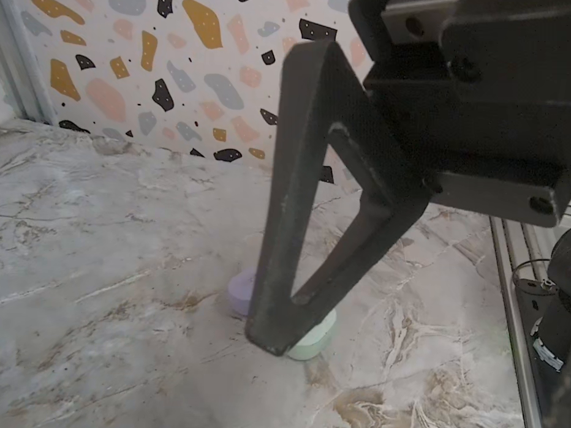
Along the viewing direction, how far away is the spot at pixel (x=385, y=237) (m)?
It's about 0.141 m away.
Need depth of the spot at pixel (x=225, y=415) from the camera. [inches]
13.0 in from the camera.
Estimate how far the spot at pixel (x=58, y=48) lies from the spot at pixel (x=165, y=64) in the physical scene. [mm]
That's roughly 154 mm.
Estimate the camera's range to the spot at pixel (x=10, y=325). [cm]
41.7 cm from the camera.
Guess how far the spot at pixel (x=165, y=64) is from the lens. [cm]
Looks like 71.2 cm.
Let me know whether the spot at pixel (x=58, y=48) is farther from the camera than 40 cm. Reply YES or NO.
YES.
